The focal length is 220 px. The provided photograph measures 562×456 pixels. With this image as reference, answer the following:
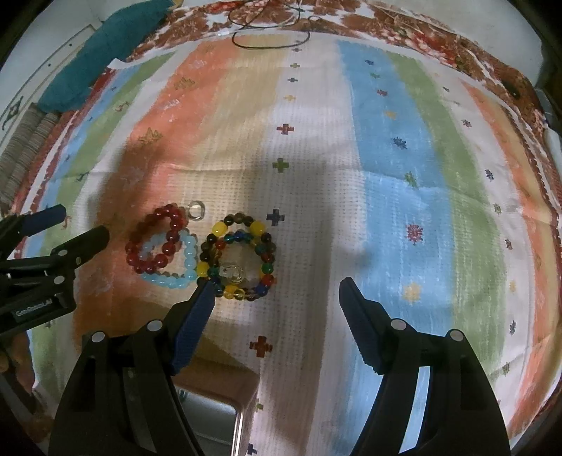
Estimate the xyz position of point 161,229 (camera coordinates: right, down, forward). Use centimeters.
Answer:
(-12.3, -0.1, 20.1)

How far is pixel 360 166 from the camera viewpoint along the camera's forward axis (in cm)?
20.9

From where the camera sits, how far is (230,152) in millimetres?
228

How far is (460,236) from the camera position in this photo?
18.1 cm

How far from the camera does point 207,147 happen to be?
0.766ft

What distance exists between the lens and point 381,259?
179 mm

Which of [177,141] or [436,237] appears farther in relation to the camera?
[177,141]

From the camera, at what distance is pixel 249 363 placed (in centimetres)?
15.8

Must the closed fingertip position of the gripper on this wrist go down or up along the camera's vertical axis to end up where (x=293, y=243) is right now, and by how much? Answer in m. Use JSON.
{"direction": "up", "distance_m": 0.025}

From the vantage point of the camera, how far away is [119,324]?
165mm

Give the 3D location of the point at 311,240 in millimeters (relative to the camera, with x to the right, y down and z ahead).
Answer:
(27, 9, 189)

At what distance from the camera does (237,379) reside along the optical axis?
0.132m

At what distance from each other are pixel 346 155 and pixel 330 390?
0.748 feet

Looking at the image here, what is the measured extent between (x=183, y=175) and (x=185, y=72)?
0.850ft

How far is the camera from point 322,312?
166mm

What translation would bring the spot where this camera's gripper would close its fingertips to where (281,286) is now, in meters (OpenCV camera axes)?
(0.000, 0.011, 0.049)

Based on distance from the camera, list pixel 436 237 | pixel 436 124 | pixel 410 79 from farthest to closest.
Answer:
pixel 410 79
pixel 436 124
pixel 436 237

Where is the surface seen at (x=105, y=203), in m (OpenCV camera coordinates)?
(-0.227, -0.034, 0.212)

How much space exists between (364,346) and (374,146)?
216mm

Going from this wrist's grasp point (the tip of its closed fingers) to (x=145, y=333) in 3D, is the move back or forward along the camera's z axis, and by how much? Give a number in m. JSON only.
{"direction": "back", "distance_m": 0.062}

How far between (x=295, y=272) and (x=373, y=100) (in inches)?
10.41

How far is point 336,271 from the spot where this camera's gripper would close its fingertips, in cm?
6.6

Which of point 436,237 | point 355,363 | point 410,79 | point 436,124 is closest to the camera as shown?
point 355,363

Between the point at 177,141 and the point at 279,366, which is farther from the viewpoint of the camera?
the point at 177,141

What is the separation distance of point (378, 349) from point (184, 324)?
0.257 feet

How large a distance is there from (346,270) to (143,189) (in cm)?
23.9
